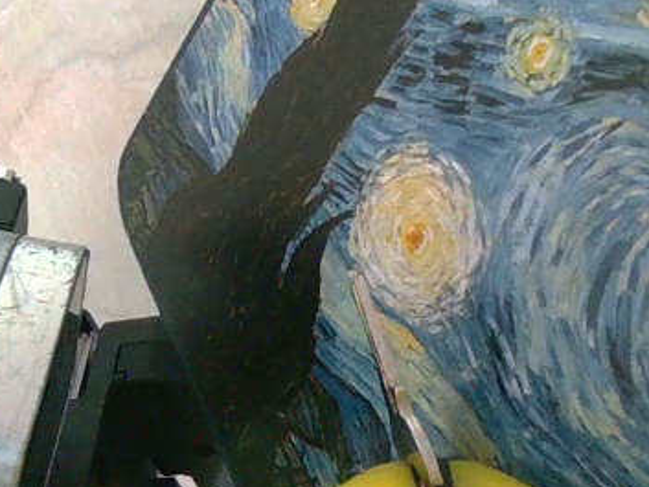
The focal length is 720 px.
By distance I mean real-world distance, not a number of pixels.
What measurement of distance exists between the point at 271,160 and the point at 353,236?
0.074 feet

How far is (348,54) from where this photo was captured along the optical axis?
4.06 inches

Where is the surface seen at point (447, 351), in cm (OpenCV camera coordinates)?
(1.6, 1.4, 9.1)

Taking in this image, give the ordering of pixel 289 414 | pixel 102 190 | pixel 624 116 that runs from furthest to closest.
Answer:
pixel 102 190 → pixel 289 414 → pixel 624 116

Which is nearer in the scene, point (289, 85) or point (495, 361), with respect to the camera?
point (495, 361)

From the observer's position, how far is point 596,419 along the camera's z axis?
0.076 metres

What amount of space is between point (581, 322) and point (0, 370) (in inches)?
2.79

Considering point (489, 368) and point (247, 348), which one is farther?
point (247, 348)

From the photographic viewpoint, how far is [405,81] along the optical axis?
94 millimetres

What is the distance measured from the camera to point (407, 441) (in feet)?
0.319

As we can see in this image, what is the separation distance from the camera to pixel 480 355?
0.286ft

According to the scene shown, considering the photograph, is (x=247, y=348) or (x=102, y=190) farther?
(x=102, y=190)

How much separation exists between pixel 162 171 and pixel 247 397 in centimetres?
4.6

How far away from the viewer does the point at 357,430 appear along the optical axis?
10.5cm

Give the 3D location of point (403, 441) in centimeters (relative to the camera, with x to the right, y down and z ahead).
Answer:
(1.1, 2.7, 9.8)

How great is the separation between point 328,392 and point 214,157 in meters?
0.046

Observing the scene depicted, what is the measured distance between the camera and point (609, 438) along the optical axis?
0.245 ft

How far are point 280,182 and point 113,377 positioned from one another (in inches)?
2.62

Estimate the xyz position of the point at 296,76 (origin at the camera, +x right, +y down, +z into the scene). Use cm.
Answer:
(-0.4, -2.6, 11.2)

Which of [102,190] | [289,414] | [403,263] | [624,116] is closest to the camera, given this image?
[624,116]

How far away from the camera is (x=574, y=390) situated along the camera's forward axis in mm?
77

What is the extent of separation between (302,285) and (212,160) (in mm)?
31

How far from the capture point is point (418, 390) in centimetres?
9.6
